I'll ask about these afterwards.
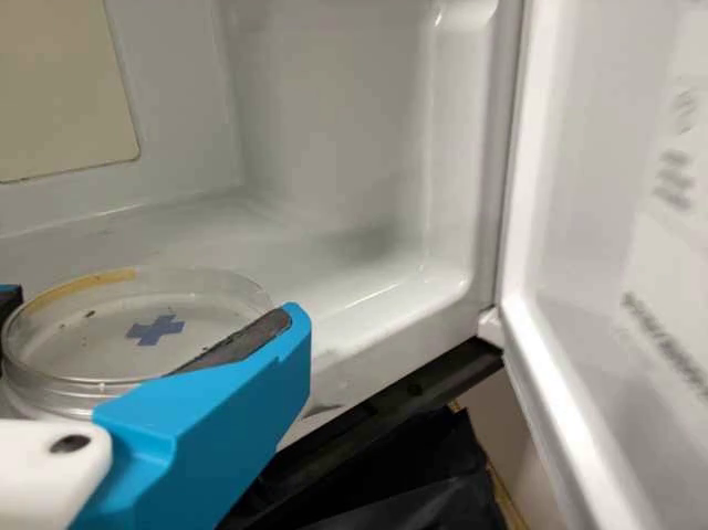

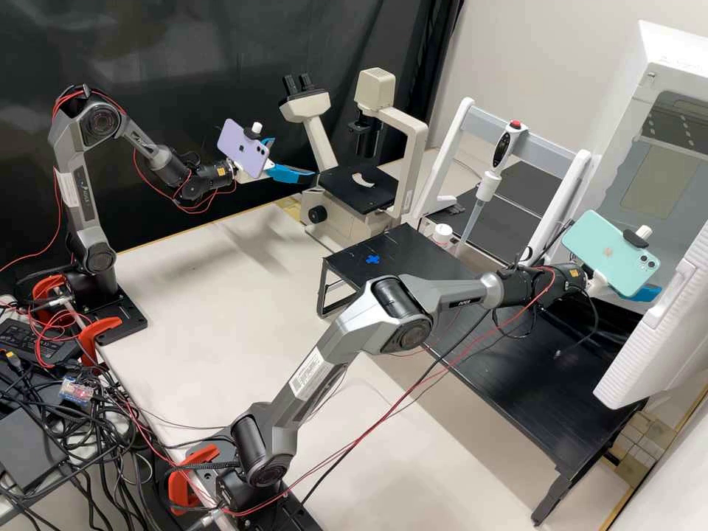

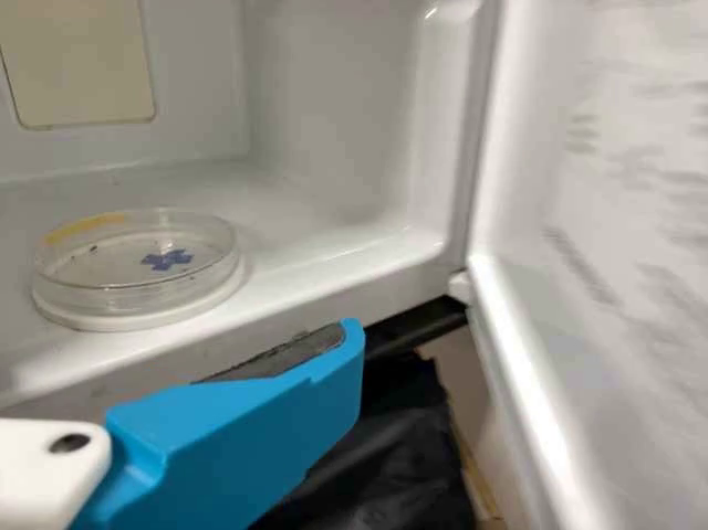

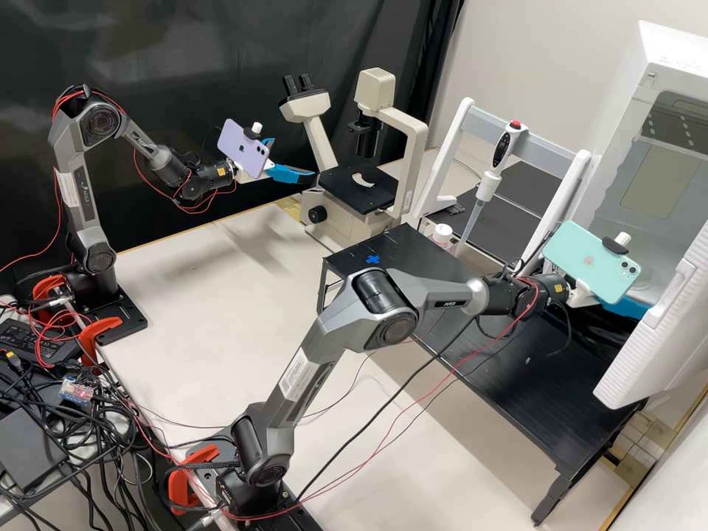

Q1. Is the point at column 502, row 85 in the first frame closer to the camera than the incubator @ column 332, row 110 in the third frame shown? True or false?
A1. true

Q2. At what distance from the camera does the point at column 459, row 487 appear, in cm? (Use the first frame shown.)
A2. 24.4

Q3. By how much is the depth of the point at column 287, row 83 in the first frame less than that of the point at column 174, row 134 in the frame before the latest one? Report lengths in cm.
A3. 8.3

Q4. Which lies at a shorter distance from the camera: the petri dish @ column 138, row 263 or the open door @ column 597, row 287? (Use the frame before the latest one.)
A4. open door

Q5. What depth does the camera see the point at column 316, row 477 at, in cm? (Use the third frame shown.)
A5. 25.2

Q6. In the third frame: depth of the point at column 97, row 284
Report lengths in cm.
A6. 25.3

